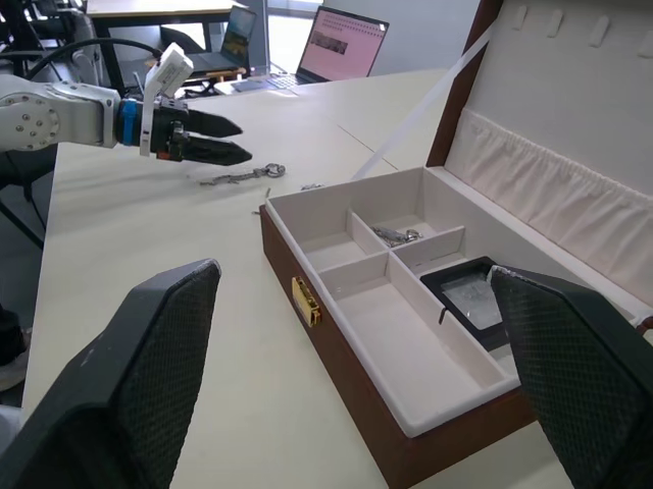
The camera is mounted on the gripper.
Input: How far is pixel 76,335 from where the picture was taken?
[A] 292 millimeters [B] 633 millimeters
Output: A
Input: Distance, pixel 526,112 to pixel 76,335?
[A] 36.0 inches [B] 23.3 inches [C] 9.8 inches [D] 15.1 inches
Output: D
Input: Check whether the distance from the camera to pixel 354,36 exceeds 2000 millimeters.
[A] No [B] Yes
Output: A
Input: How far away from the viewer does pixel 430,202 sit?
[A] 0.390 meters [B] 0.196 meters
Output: A
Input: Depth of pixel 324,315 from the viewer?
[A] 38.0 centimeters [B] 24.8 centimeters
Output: B
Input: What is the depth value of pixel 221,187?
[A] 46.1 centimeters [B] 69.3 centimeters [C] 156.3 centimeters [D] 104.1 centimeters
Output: A
